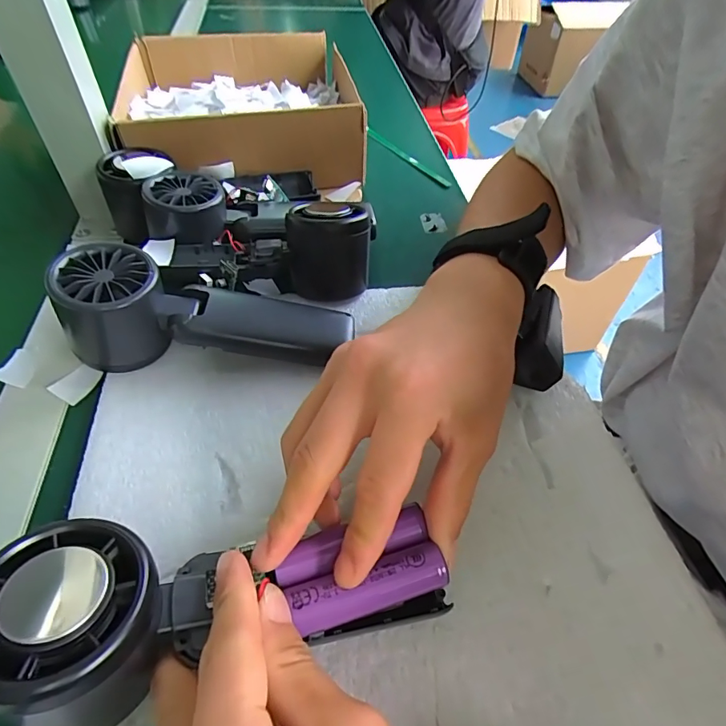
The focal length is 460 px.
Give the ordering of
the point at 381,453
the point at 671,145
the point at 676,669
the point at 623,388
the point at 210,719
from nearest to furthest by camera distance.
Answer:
the point at 210,719
the point at 381,453
the point at 676,669
the point at 671,145
the point at 623,388

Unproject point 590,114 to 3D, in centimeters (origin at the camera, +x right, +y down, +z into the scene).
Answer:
(12.6, -13.8, 25.6)

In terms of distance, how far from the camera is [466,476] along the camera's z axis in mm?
190

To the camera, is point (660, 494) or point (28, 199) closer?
point (660, 494)

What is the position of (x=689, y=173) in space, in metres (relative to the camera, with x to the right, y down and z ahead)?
(0.160, -0.093, 0.225)

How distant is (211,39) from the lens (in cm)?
47.6

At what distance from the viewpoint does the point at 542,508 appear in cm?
22.8

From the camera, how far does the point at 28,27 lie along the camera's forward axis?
0.281m

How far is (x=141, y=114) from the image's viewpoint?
15.87 inches

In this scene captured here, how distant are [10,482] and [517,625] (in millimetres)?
254

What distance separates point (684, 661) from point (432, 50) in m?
1.361

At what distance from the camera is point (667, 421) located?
0.956 ft

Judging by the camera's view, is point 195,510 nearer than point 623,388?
Yes

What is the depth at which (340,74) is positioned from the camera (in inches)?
19.73

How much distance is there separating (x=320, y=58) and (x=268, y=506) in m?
0.536

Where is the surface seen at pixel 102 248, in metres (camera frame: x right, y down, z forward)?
(-0.145, -0.064, 0.256)

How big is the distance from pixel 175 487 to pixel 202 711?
0.418ft

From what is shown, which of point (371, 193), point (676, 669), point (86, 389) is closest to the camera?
point (676, 669)

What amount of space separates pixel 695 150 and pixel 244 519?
0.279m

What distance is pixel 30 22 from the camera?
280 millimetres

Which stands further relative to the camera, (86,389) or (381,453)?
(86,389)

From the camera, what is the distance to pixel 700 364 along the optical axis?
0.820 ft

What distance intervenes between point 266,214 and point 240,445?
7.32 inches
